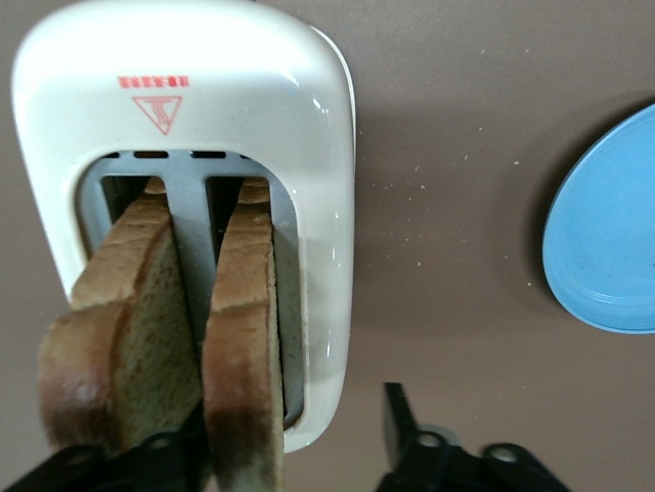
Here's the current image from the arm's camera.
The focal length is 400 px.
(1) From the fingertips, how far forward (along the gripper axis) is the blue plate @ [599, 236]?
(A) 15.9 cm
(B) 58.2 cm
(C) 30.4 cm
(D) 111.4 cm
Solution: (A) 15.9 cm
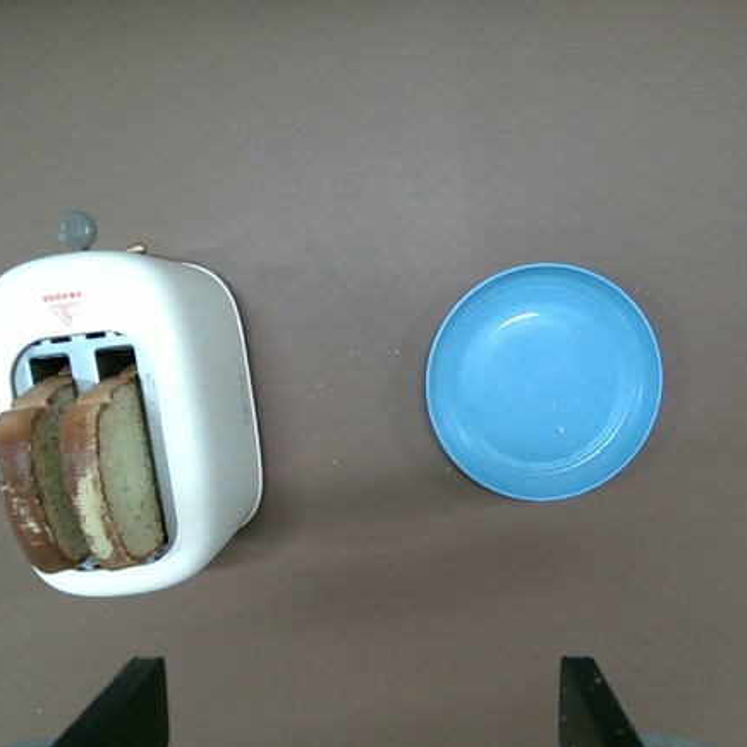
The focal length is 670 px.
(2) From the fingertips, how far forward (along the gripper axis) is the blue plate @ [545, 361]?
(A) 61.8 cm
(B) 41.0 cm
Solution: (B) 41.0 cm
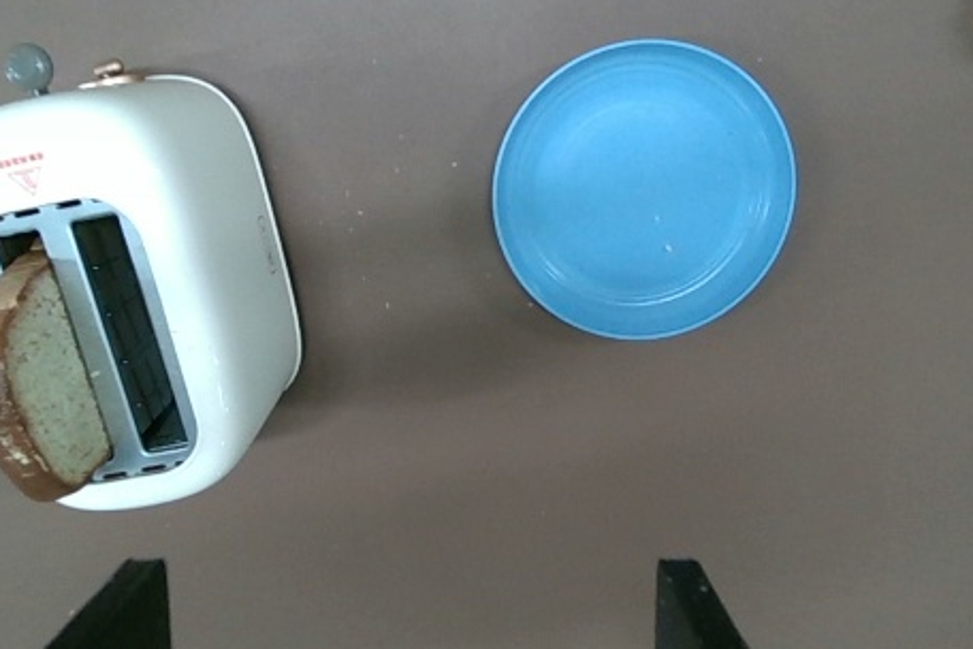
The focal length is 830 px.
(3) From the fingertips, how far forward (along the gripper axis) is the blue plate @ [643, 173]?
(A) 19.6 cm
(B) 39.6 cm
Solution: (B) 39.6 cm
